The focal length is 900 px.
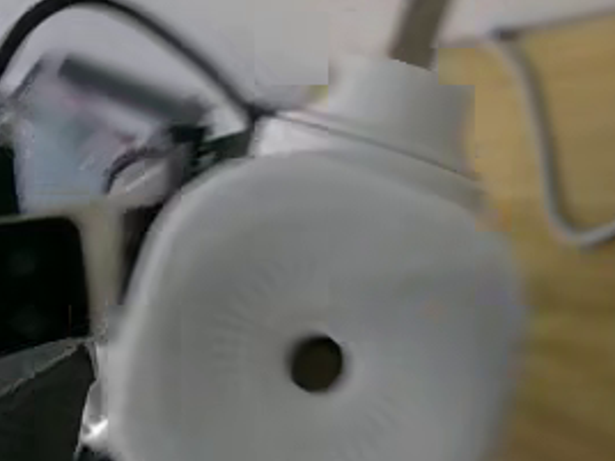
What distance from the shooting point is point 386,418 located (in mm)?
136

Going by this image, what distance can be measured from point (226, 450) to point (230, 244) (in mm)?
31

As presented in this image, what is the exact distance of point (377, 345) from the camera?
0.448ft

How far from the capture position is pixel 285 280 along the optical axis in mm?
134

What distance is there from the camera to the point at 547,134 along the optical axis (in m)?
0.497

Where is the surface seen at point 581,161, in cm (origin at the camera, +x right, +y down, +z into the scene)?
(14.2, -3.5, 46.5)

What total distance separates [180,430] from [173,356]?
0.036ft

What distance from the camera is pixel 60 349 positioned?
9.8 cm

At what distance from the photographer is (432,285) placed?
0.135 m

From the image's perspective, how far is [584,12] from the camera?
0.499 meters

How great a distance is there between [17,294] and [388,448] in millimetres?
134

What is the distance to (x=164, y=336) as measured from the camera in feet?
0.439

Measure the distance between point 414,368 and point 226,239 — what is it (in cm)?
3.5

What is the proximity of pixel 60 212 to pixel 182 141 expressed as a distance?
4.9 cm

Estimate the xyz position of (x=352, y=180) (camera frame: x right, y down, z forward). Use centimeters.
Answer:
(0.6, -0.7, 13.3)

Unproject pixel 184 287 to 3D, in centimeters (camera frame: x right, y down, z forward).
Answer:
(-1.8, 0.9, 13.3)

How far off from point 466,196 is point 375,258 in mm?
23

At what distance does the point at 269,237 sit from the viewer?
13.3 cm
